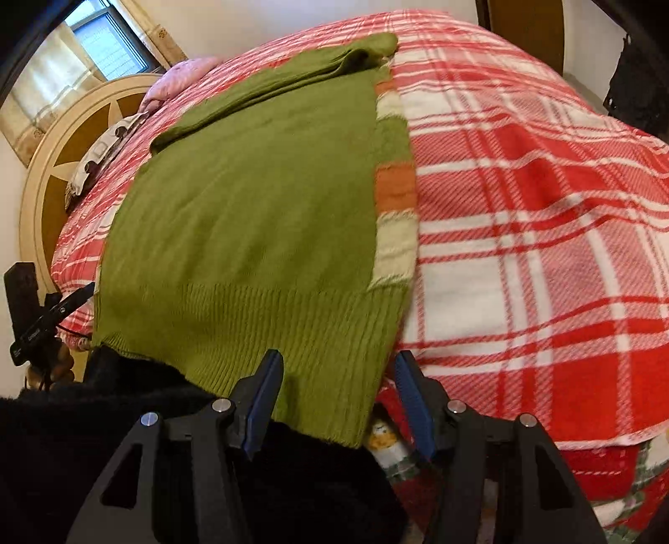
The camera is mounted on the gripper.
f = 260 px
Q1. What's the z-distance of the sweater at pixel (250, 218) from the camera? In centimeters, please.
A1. 16.4cm

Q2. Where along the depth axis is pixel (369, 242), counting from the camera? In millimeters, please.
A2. 131mm

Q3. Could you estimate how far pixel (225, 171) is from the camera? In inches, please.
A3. 7.8in

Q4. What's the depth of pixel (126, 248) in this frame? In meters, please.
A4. 0.226m

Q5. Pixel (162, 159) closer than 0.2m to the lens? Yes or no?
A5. no

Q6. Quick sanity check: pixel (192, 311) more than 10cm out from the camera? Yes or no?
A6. yes

